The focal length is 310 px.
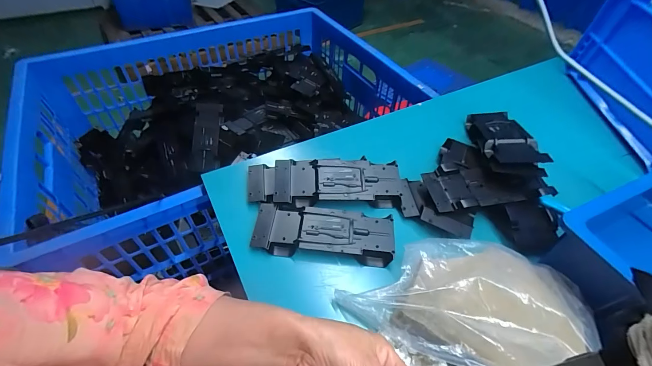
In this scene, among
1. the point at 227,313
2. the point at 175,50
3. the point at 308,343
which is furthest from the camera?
the point at 175,50

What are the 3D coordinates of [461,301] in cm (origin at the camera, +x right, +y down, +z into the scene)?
(15.7, 13.7, 35.9)

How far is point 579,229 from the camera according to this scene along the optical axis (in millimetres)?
352

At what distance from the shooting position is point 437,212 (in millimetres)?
447

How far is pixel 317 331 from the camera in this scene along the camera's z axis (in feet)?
0.88

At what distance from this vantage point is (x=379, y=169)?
19.43 inches

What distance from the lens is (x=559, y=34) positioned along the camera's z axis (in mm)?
2183

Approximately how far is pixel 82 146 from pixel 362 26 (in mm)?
2091

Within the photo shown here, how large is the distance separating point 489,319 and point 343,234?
0.20 meters

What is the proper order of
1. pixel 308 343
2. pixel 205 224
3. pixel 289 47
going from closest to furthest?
pixel 308 343, pixel 205 224, pixel 289 47

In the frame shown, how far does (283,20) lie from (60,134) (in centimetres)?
67.6

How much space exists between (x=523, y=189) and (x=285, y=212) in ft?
1.17

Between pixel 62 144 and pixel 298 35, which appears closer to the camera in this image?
pixel 62 144

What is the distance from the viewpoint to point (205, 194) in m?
0.51

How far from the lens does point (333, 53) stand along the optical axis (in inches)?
39.03

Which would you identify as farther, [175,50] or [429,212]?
[175,50]

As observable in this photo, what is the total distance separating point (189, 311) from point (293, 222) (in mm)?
183

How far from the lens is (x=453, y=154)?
53.8 cm

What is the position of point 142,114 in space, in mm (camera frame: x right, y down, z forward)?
(-517, -192, 874)

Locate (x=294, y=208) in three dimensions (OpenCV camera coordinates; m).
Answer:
(-0.047, 0.038, 0.462)

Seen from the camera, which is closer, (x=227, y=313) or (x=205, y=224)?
(x=227, y=313)

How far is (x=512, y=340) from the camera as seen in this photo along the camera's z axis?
318 millimetres

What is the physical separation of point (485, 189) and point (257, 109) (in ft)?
2.16
